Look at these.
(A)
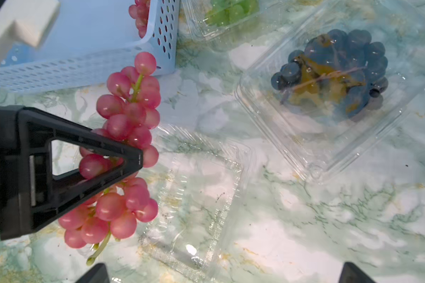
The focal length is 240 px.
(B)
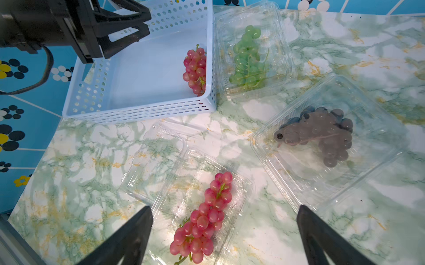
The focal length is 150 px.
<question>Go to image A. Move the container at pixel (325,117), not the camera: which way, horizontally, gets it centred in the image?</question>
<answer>left</answer>
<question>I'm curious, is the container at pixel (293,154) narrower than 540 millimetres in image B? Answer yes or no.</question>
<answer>yes</answer>
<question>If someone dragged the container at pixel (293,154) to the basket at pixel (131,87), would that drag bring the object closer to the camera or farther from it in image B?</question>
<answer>farther</answer>
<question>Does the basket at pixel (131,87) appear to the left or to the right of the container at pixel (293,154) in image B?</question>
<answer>left</answer>
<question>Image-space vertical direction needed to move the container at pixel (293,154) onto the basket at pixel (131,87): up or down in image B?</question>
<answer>up</answer>
